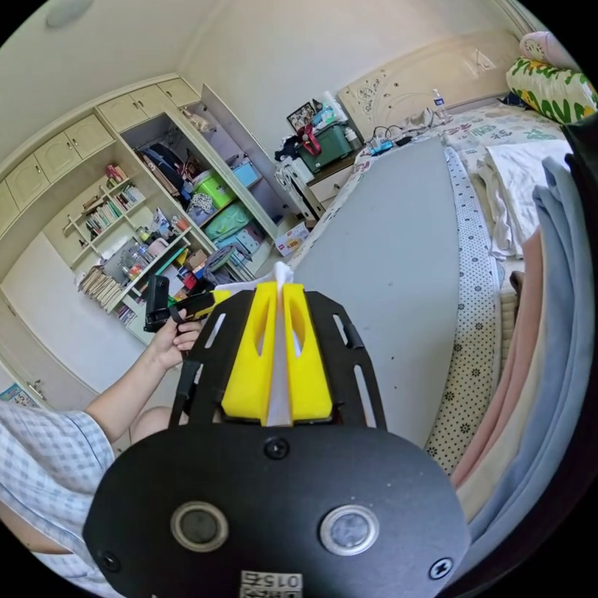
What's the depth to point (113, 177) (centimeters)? Measured from the camera, point (113, 177) is 217.4 cm away.
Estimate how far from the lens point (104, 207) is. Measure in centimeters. Looking through the camera, point (104, 207) is about 214.7 cm away.
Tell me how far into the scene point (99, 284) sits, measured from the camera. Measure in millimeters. The estimated depth of point (99, 284) from the camera is 1796 mm.
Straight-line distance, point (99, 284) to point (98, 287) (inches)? The direct distance between point (99, 284) and point (98, 287) works out to 1.5 in.
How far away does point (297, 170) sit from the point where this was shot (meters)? Looking through the camera, point (297, 170) is about 2.420 m away.
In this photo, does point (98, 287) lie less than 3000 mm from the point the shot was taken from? yes
